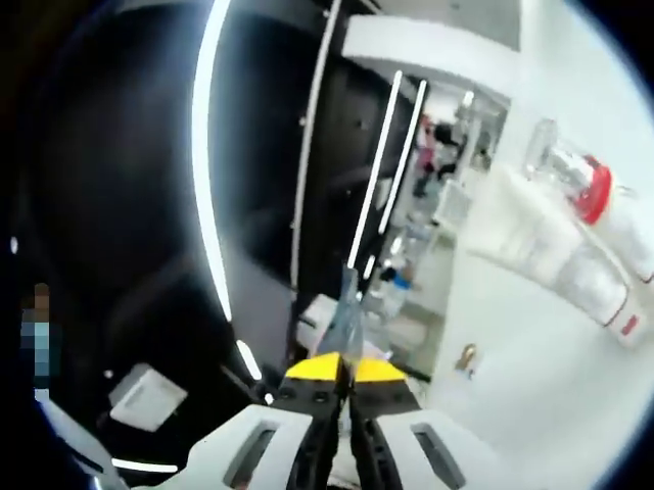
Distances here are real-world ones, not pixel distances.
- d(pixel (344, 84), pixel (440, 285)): 3.31m.
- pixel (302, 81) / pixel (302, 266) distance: 3.05m.
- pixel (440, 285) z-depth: 2.59m.
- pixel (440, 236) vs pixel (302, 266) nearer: Pixel (440, 236).
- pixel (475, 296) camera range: 0.49m.
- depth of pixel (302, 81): 2.05m.
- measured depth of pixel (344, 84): 2.62m.
